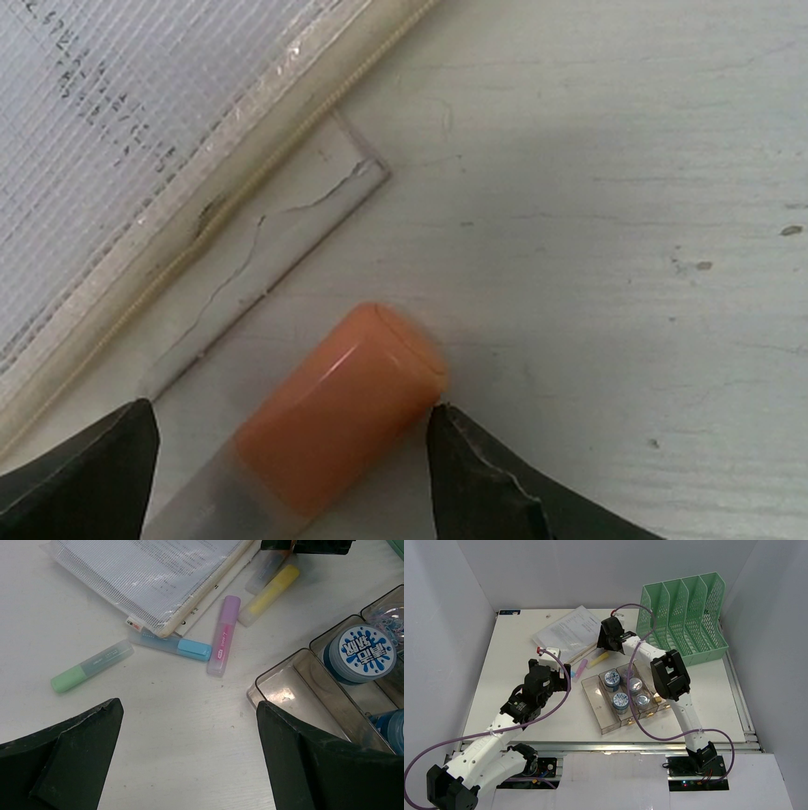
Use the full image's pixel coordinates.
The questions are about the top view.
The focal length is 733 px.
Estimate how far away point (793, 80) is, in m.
0.12
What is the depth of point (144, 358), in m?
0.16
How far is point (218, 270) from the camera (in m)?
0.15
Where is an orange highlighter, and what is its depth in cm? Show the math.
Pixel: (329, 407)
Opposite edges: (211, 461), (287, 539)
Span in pixels = √((287 − 211)² + (539 − 461)²) = 109 px
Physical span ≈ 2.2 cm
Depth = focal length × physical span / span in pixels = 733 × 2.2 / 109 = 14.8 cm
